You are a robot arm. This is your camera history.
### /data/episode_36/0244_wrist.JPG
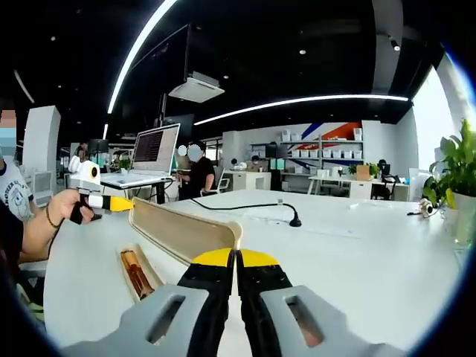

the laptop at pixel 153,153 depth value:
68.0 centimeters.
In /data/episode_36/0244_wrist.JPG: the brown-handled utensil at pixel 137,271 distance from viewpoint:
16.9 centimeters.
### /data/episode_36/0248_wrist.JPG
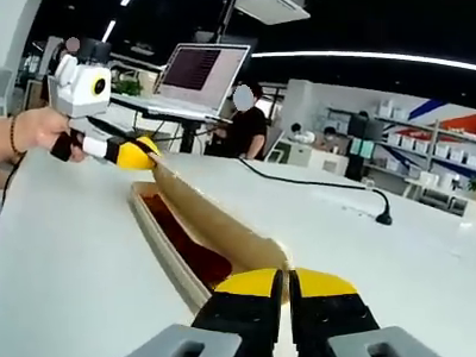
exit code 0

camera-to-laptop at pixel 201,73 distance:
76.2 centimeters.
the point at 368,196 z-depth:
73.9 centimeters.
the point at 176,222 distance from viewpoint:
25.1 centimeters.
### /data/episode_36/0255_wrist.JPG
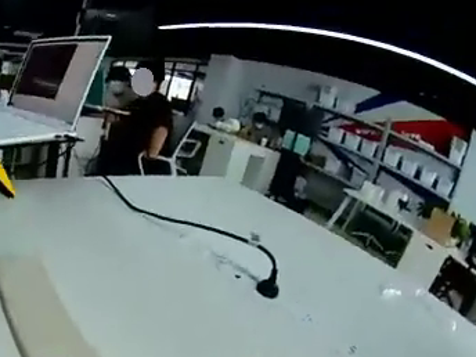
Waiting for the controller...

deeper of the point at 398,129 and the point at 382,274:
The point at 398,129.
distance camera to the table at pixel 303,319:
39.7 centimeters.
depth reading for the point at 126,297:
30.8 centimeters.
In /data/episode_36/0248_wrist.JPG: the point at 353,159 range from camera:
388.9 centimeters.
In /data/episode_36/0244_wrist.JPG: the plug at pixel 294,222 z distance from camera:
41.8 centimeters.
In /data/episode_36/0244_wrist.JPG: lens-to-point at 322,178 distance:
258.0 centimeters.
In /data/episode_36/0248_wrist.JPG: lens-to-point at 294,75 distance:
585.4 centimeters.
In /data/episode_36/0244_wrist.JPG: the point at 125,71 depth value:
162.4 centimeters.
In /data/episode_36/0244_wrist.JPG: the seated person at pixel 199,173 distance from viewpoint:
211.0 centimeters.
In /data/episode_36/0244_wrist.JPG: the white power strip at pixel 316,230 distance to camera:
37.6 centimeters.
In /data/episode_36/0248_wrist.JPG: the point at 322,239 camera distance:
32.3 centimeters.
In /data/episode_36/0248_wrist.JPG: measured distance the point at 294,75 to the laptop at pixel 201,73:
577.5 centimeters.
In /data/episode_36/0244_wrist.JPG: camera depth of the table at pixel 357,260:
20.0 centimeters.
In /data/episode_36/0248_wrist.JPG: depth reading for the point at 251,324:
6.8 centimeters.
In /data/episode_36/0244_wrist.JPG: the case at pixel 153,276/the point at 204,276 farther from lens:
The case at pixel 153,276.
